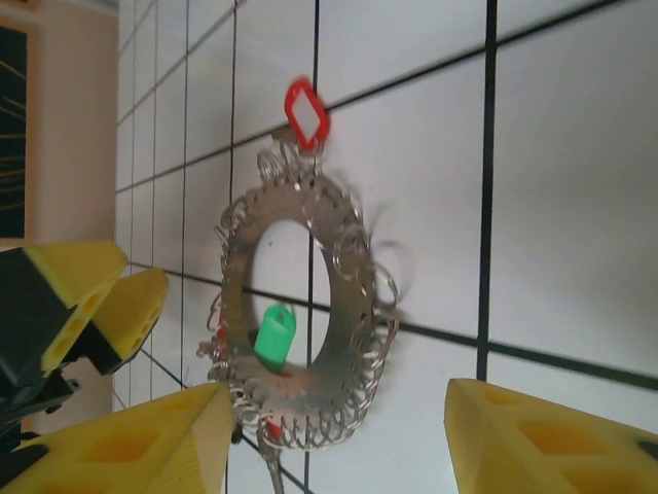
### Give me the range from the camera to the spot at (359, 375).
18.2cm

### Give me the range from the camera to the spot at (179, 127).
38.2cm

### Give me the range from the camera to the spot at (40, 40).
61.1cm

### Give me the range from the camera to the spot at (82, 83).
63.9cm

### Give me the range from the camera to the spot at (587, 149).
11.2cm

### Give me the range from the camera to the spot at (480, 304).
13.8cm

